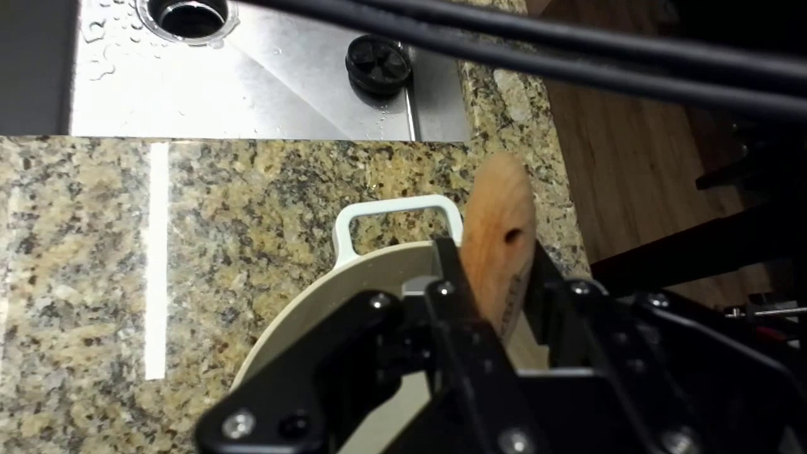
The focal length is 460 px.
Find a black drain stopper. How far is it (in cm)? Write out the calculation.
Position in the image: (376, 60)
Opposite edges: (345, 57), (409, 74)
Span in the image = √((409 − 345)² + (74 − 57)²) = 66 px
Actual span ≈ 8.4 cm
Distance = focal length × actual span ÷ span in the image = 460 × 8.4 ÷ 66 = 58.5 cm
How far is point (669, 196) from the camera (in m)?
1.651
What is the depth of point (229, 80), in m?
0.562
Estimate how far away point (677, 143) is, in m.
1.737
